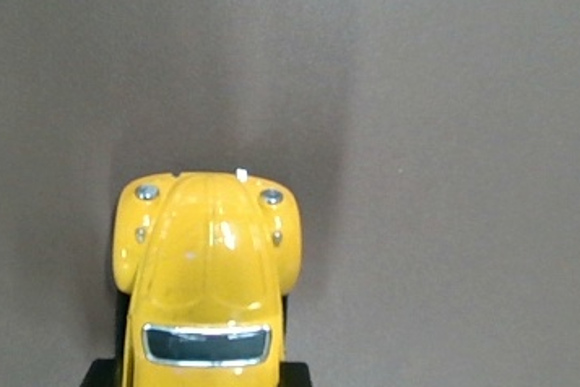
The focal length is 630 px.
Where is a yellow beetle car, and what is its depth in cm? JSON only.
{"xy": [205, 243], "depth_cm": 14.0}
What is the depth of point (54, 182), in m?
0.168
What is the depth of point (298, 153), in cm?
17.2
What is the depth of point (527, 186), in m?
0.178
